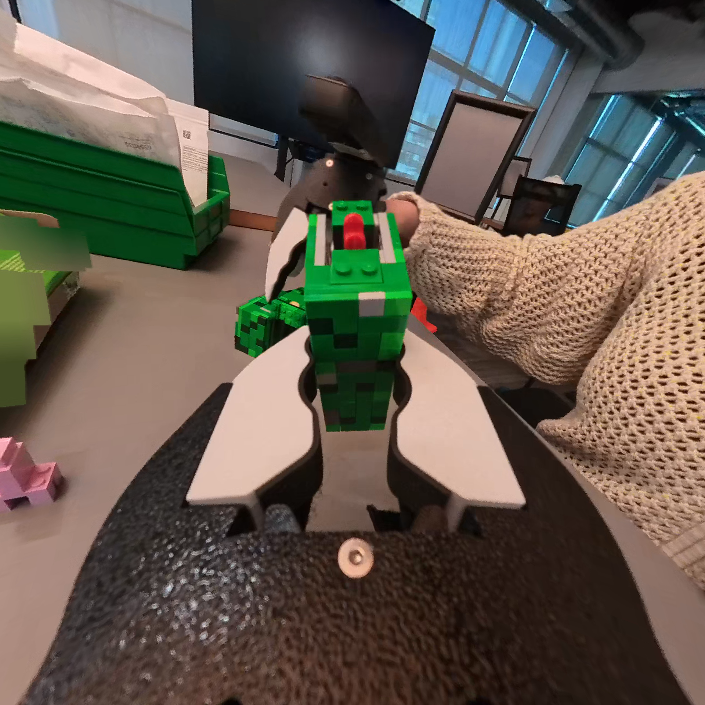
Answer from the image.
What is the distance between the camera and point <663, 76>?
Approximately 3.46 metres.
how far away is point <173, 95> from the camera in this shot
Approximately 2.87 metres.
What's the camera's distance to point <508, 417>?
Approximately 0.08 metres.
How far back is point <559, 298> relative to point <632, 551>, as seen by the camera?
Approximately 0.12 metres.
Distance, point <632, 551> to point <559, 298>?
Approximately 0.25 metres.
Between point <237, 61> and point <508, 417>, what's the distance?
Approximately 2.82 metres.
